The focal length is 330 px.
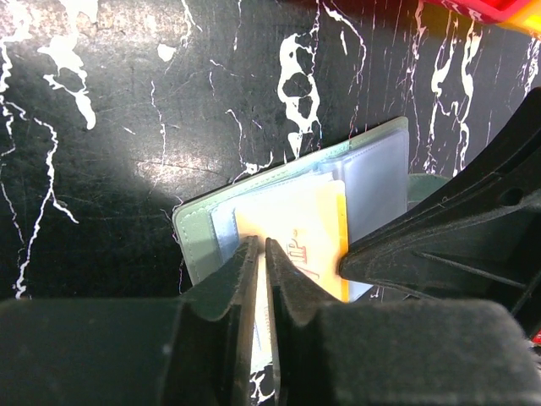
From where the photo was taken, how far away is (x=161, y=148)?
4.75 inches

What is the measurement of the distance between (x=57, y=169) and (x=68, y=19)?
44 millimetres

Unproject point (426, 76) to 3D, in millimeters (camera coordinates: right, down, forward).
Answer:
(104, -83, 211)

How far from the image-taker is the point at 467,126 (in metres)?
0.267

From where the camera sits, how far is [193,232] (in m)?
0.136

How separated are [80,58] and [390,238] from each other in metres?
0.143

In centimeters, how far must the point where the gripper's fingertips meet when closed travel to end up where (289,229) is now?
1.6

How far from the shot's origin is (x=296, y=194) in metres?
0.150

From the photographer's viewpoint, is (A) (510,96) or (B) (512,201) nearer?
(B) (512,201)

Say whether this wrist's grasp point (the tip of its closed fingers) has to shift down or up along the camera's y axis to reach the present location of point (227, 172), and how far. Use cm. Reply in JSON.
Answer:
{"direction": "up", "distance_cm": 3.2}

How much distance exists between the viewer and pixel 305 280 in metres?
0.094

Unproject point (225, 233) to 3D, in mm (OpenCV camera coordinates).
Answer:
(-17, 12, 142)

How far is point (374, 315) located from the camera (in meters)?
0.033

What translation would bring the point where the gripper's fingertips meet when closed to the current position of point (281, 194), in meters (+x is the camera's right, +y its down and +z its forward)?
(0.010, -0.023, -0.002)

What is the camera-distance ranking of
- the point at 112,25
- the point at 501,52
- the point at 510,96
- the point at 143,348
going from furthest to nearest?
1. the point at 510,96
2. the point at 501,52
3. the point at 112,25
4. the point at 143,348

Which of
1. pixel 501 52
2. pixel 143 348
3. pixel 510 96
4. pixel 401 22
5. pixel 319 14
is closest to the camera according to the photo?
pixel 143 348

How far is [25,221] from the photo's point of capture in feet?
0.332

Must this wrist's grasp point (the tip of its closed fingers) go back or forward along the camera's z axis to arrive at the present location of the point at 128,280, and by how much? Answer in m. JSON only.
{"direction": "back", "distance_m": 0.022}

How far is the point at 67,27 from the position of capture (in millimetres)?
94

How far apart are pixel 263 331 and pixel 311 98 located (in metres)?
0.122

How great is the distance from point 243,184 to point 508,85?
0.290 m

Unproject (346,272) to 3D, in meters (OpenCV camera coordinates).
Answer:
(0.042, 0.034, 0.168)

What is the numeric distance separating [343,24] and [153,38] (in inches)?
3.71

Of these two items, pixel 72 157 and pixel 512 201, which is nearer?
pixel 72 157

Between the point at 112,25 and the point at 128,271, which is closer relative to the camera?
the point at 112,25

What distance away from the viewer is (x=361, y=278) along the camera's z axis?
169 millimetres
